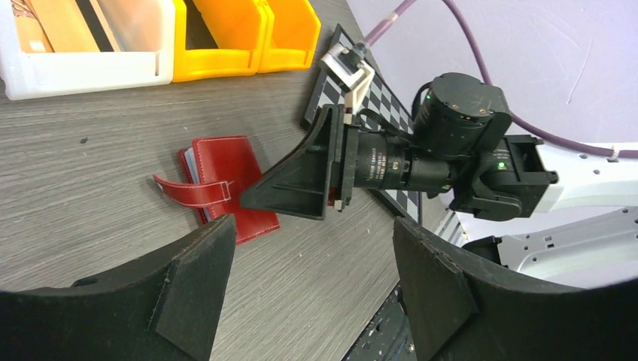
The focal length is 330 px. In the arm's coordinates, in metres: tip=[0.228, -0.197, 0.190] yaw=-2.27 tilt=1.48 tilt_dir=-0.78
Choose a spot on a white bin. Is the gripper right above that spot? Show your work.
White bin: at (41, 74)
Where the gripper would land: (155, 292)
Error right in the picture ≈ -0.125 m
Error up in the picture ≈ 0.111 m
Picture right, in the arm's axes = (cos(yaw), sin(yaw)) = (cos(-2.27), sin(-2.27)) = (-0.644, -0.765)
Picture up, in the arm's axes = (-sin(yaw), cos(yaw)) = (0.765, -0.644)
Move = error right * picture right + error up * picture up = -0.125 * (-0.644, -0.765) + 0.111 * (0.765, -0.644) = (0.165, 0.024) m
Target = tip + move = (0.228, -0.197) + (0.165, 0.024) = (0.393, -0.173) m
Length of the move = sqrt(0.165^2 + 0.024^2) = 0.167 m
Lined up (within 0.02 m)? 0.167 >= 0.02, so no
